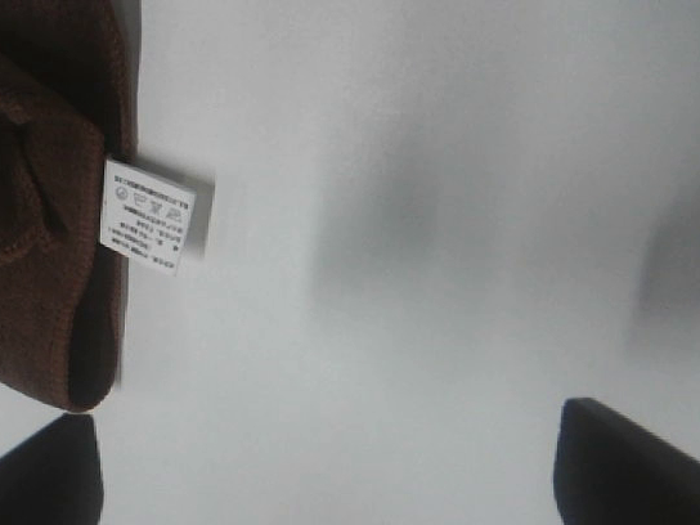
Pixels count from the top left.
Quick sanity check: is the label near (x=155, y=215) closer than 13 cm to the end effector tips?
yes
